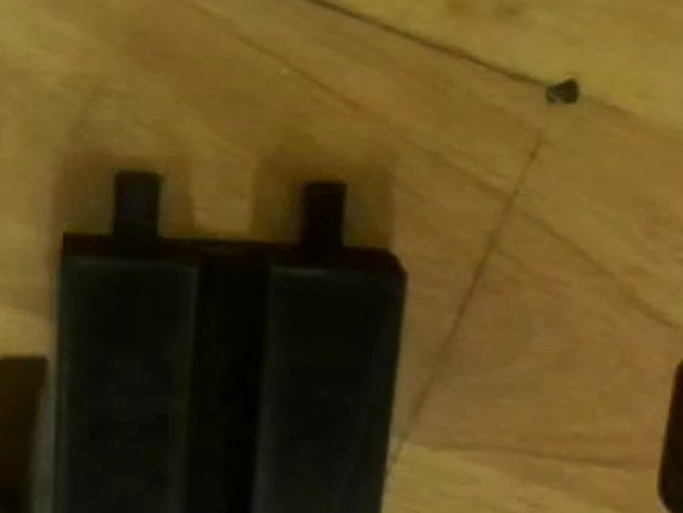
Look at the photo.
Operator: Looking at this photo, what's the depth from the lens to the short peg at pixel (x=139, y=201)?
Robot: 22 centimetres
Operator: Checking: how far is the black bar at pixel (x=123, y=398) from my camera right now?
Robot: 21 centimetres
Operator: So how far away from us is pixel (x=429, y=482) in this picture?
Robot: 24 centimetres
